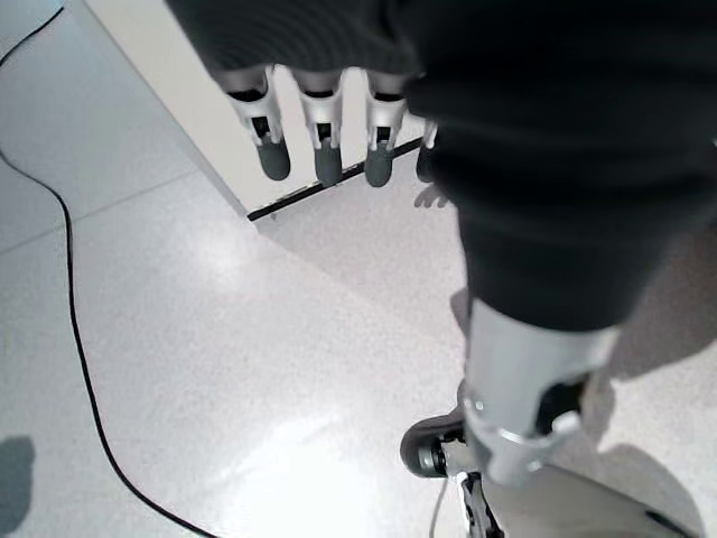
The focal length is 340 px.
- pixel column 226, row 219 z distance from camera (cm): 62
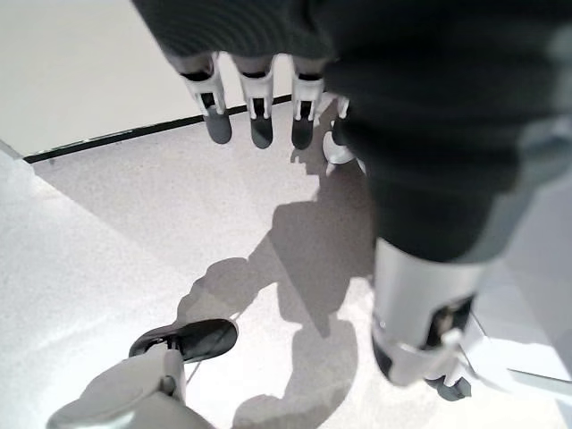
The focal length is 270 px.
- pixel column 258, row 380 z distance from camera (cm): 55
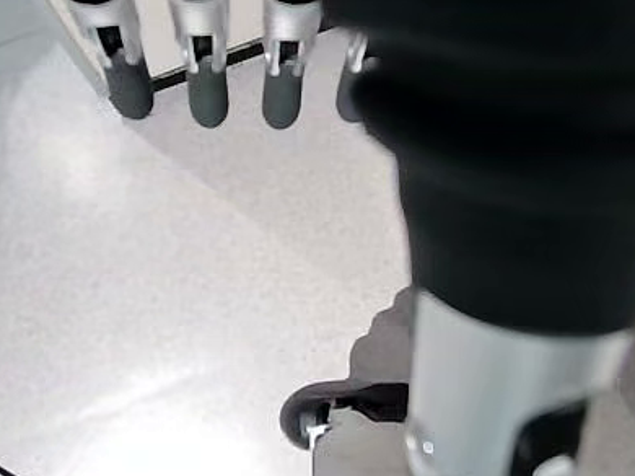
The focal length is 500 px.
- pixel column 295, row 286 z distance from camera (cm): 57
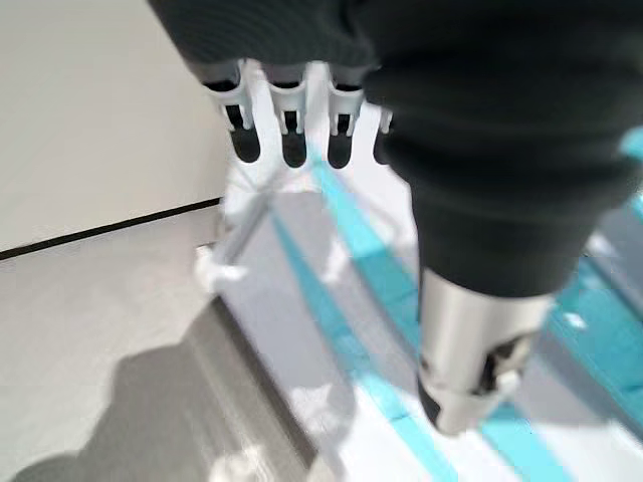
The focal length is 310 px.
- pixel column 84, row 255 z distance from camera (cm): 61
